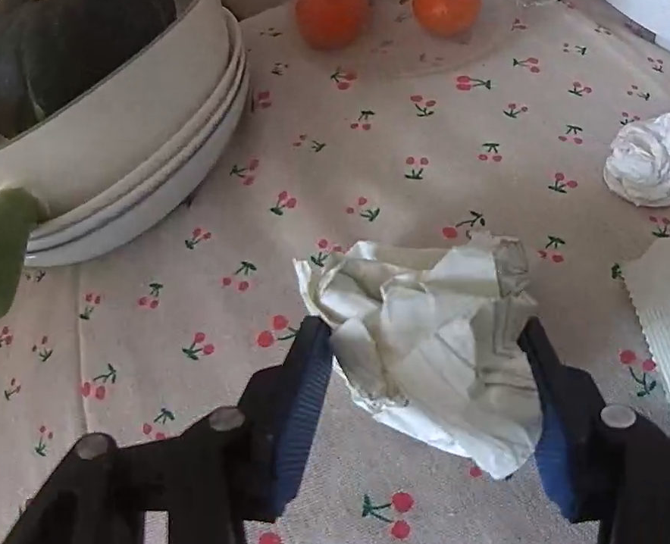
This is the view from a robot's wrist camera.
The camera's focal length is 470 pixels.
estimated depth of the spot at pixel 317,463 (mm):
131
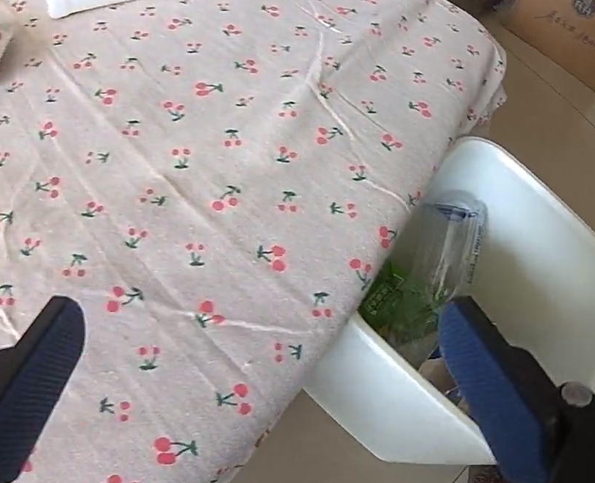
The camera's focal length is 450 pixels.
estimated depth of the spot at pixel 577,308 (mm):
373
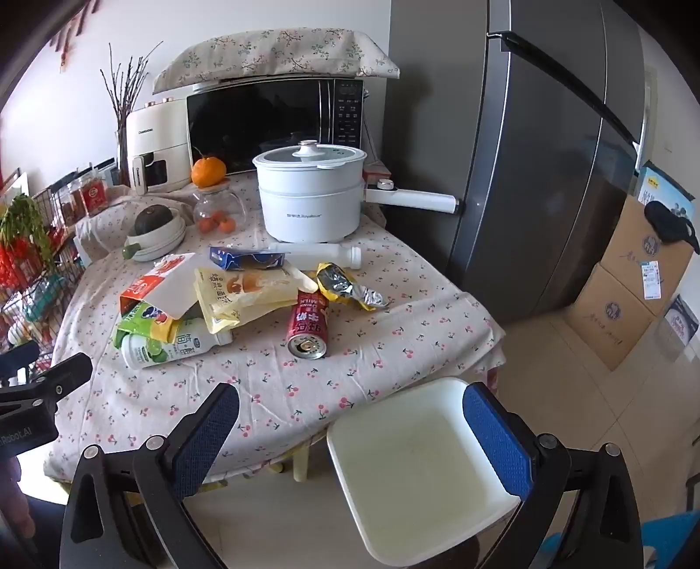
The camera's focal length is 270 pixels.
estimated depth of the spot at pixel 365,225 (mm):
613
